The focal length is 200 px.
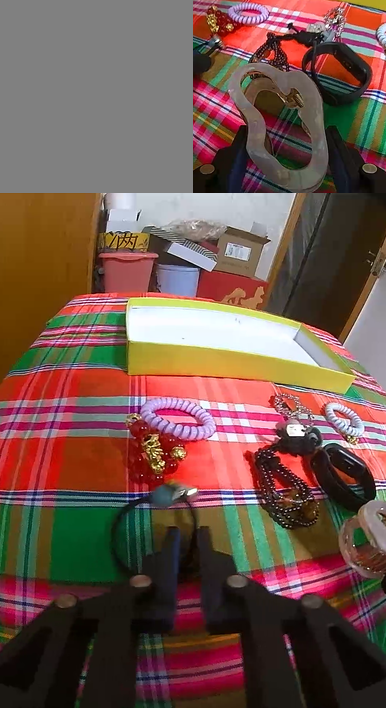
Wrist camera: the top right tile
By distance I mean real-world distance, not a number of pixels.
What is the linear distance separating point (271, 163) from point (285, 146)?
0.189ft

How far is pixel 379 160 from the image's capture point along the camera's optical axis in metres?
0.13

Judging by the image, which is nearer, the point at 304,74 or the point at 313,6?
the point at 304,74

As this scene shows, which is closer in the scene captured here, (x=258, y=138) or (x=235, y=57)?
(x=258, y=138)

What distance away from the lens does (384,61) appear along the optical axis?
0.592 feet

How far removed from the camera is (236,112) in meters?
0.17

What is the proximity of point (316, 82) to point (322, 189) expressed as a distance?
8.8 cm

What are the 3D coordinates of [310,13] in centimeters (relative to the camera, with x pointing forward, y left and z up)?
(23.3, -2.7, 10.5)

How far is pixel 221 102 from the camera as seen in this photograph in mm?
178

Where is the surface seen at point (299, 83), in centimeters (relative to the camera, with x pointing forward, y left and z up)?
(11.8, -0.6, 0.8)

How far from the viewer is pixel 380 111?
0.503 ft

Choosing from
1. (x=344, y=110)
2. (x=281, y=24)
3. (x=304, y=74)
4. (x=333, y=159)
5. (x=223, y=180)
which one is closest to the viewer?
(x=223, y=180)

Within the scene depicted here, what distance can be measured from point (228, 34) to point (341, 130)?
0.17 metres

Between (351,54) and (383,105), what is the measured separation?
2.13 inches

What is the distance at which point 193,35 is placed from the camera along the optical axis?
242 millimetres

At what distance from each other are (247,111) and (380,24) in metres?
0.19

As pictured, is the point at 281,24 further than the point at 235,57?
Yes

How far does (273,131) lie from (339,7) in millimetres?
164

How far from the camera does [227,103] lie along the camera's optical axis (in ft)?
0.58

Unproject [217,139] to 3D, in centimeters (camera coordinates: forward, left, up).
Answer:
(15.7, 6.0, -3.7)

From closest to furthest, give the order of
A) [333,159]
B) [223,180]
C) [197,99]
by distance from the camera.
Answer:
[223,180] < [333,159] < [197,99]

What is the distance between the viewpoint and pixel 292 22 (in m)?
0.23

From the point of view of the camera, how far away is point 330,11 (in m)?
0.23
